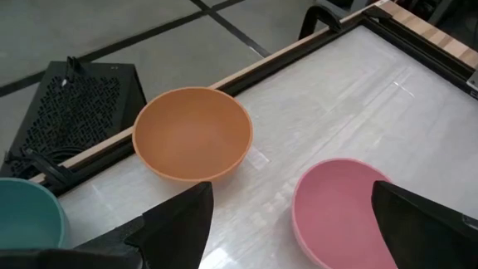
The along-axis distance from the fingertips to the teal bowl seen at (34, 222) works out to 6.3 inches.
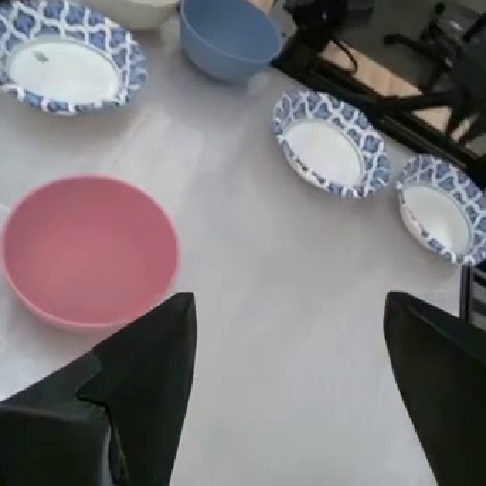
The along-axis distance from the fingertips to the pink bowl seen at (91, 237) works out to 12.8 inches.
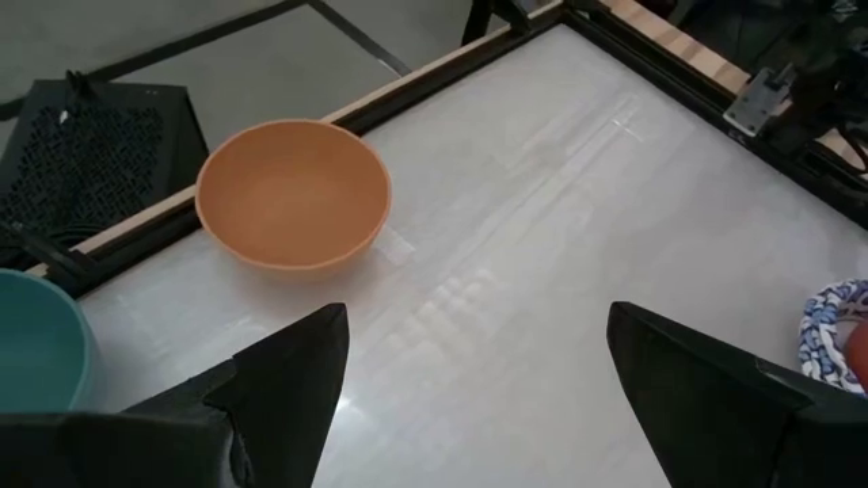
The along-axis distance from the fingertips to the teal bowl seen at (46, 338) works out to 6.5 inches.
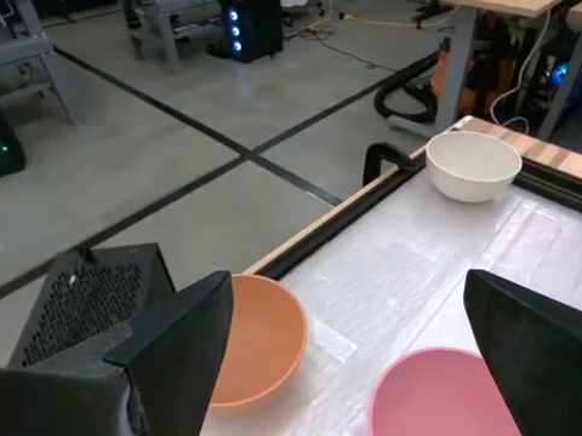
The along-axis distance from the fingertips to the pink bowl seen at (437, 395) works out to 7.9 inches.
